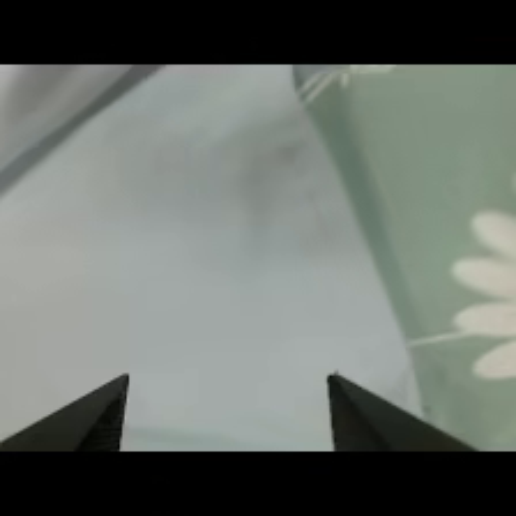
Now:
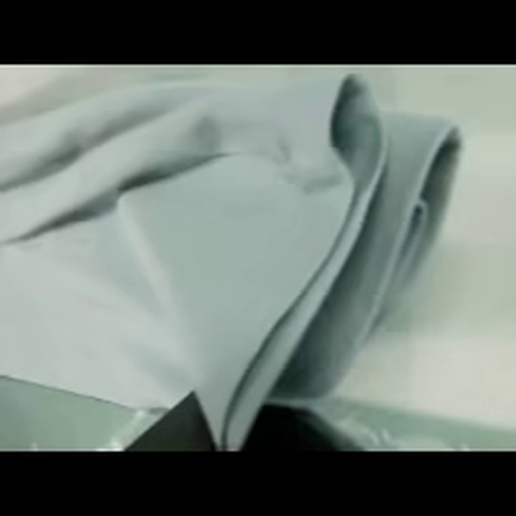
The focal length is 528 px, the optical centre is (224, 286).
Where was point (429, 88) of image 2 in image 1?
out of view
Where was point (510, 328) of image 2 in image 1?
out of view
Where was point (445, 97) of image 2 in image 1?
out of view
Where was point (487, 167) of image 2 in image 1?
out of view
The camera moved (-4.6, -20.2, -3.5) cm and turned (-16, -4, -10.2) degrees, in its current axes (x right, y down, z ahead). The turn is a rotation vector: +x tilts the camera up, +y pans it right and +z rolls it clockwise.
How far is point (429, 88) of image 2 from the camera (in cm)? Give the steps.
Same point in image 1: out of view, so can't triangulate
Depth ≈ 18.8 cm
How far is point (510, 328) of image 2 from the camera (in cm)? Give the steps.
Same point in image 1: out of view, so can't triangulate
Depth ≈ 20.7 cm
